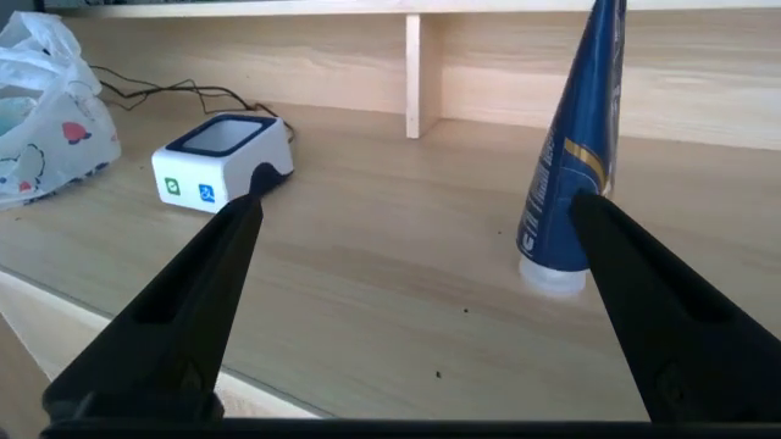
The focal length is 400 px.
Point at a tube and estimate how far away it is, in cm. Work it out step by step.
Pixel: (568, 171)
Opposite edges: (547, 136), (615, 156)
Apparent span = √((615 − 547)² + (156 − 136)²) = 71 px
Actual span ≈ 3.8 cm
Distance from the camera = focal length × actual span ÷ apparent span = 400 × 3.8 ÷ 71 = 21.4 cm
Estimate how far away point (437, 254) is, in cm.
33.3
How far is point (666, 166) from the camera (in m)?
0.461
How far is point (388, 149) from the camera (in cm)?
54.0
